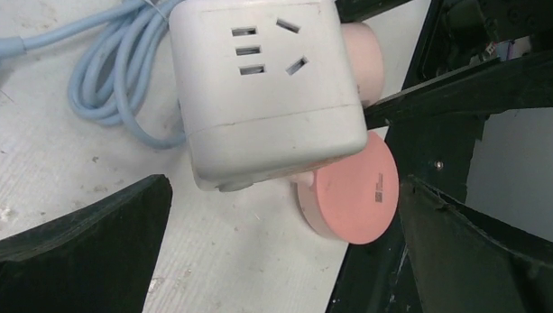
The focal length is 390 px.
Depth to the surface at (61, 70), please. Use millimeters. A rough figure will do. Format: JSON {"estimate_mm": 269}
Any idea how far the surface at (110, 268) is from the surface at (253, 265)? Use millimeters. A rough figure will do. Format: JSON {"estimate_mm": 219}
How long would a straight line from the surface at (198, 171) to the surface at (539, 203) be? Use millimeters. A rough figure will do. Format: JSON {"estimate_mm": 566}
The surface at (61, 70) is how far from the surface at (343, 180)? Use millimeters. A rough figure will do. Format: JSON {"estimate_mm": 227}
Give me the range from the camera to the surface at (343, 180). Use millimeters. A rough figure will do. Format: JSON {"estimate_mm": 333}
Assess if the surface at (198, 171) is at a larger distance from the camera than the surface at (253, 265). Format: JSON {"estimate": false}
Which lies at a shorter distance from the camera: the surface at (110, 268) or the surface at (363, 47)? Format: JSON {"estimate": "surface at (110, 268)"}
Depth to the surface at (539, 203), please. Use millimeters. A rough figure will do. Format: JSON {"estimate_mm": 522}
